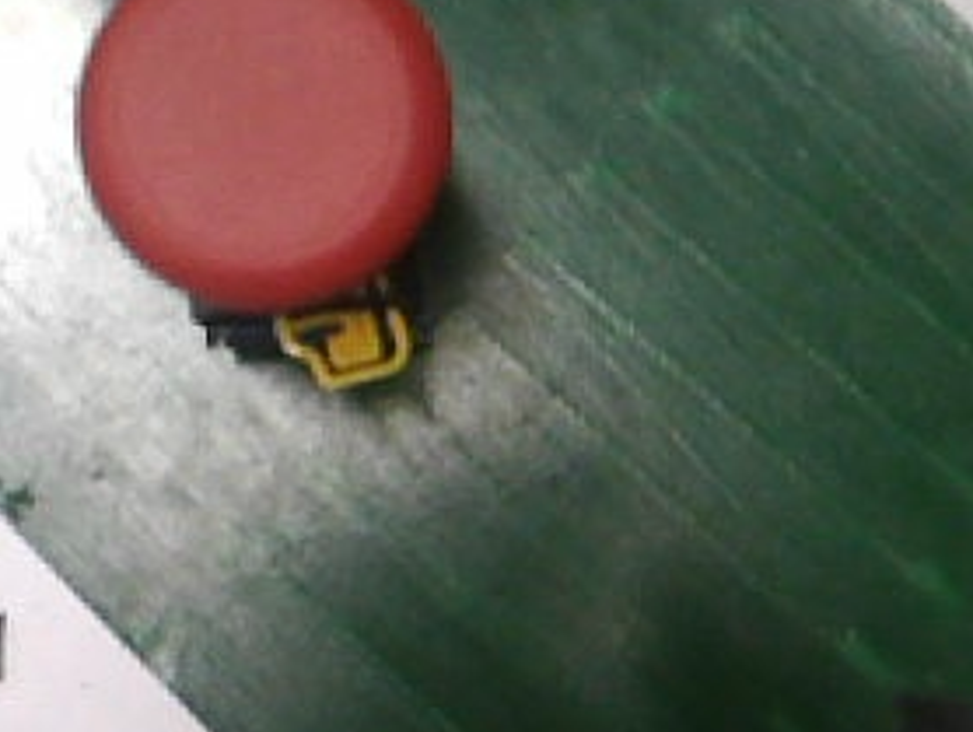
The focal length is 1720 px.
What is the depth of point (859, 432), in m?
0.24
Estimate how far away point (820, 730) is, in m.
0.24
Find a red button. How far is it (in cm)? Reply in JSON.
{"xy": [271, 92], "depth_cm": 16.2}
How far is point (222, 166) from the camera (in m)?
0.16
